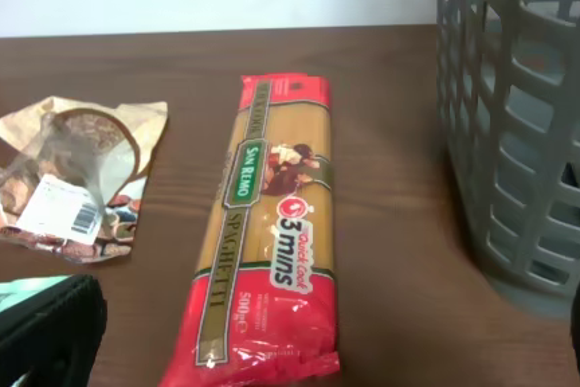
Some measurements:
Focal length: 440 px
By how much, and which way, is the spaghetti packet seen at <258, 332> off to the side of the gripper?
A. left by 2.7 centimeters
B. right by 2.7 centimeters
A.

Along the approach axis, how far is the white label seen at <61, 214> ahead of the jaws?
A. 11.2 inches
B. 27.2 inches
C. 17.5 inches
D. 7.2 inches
D.

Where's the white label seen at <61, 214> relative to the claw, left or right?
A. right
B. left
B.

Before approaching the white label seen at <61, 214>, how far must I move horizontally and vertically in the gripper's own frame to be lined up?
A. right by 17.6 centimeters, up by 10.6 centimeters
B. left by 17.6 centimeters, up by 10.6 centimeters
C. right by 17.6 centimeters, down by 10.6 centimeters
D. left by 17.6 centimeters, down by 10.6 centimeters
D.

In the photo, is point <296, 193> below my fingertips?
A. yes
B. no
B.

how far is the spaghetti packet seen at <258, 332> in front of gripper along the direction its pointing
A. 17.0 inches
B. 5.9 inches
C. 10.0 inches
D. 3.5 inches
D.

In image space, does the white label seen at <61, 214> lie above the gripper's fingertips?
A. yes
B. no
A.

